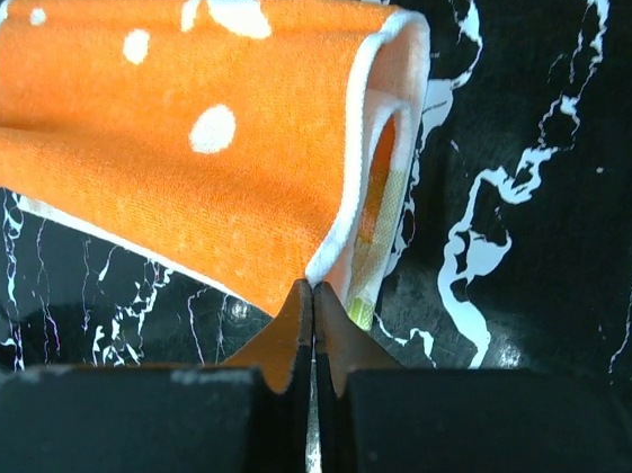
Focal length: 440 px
**As seen in the photo, which lies farther from the camera: the surface at [334, 43] or the orange towel seen at [190, 151]?
[A] the surface at [334, 43] [B] the orange towel seen at [190, 151]**
[B]

**The surface at [546, 346] is how far from the camera?
[A] 2 in [B] 3 in [C] 4 in [D] 6 in**
[D]

**More than 9.9 in between the camera and the surface at [587, 214]?
[A] Yes [B] No**
[B]

**I want to know how far the surface at [216, 240] is from the camera.
[A] 1 in [B] 6 in [C] 3 in**
[B]

**Find the depth of the surface at [180, 10].
[A] 17 in [B] 8 in [C] 24 in [D] 11 in**
[B]

